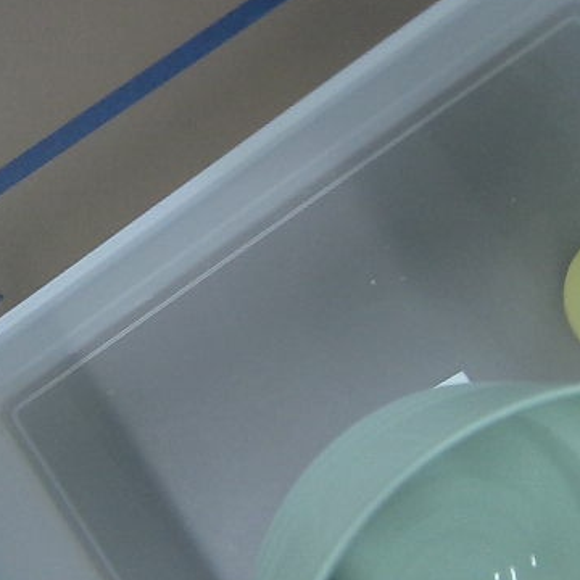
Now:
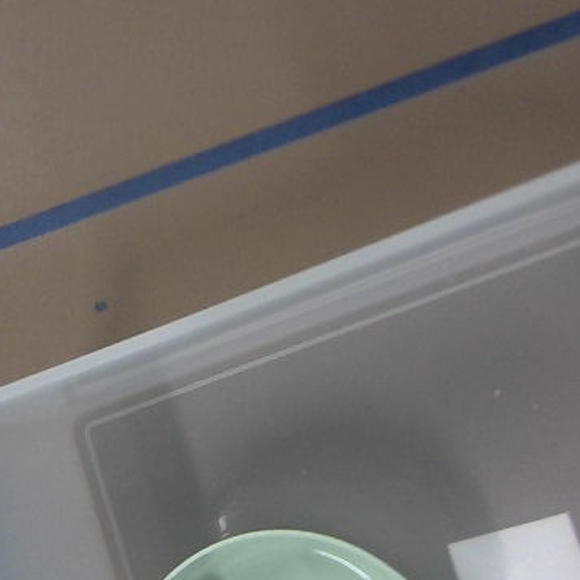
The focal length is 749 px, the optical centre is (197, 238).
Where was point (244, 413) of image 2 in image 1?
[153, 360]
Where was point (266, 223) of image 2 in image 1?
[130, 179]
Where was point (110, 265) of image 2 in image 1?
out of view
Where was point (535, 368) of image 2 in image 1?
[401, 250]
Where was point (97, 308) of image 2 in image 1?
out of view
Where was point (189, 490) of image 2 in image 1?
[122, 444]
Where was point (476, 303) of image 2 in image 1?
[335, 205]
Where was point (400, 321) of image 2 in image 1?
[272, 239]
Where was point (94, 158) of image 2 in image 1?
out of view
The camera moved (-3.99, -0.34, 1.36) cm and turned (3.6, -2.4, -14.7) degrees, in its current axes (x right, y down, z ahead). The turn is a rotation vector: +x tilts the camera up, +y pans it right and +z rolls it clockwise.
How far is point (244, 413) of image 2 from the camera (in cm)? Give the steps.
Match in image 1: (153, 360)
Lens distortion: small
Without the rotation = (153, 360) rotated by (-3.6, 2.4, 14.7) degrees = (148, 397)
Disparity in x = 148 - 244 = -96 px
Pixels from centre = 148 - 197 = -49 px
Depth = (focal length × move right - pixels from centre × move ahead) / disparity = (749 × (-3.99) - (-49) × 1.36) / (-96) = (-2988.51 - (-66.64)) / (-96) = -2921.87 / (-96) = 30.4 cm
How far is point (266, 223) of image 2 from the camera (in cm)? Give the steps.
Match in image 1: (130, 179)
Lens distortion: small
Without the rotation = (130, 179) rotated by (-3.6, 2.4, 14.7) degrees = (172, 215)
Disparity in x = 172 - 266 = -94 px
Pixels from centre = 172 - 197 = -25 px
Depth = (focal length × move right - pixels from centre × move ahead) / disparity = (749 × (-3.99) - (-25) × 1.36) / (-94) = (-2988.51 - (-34)) / (-94) = -2954.51 / (-94) = 31.4 cm
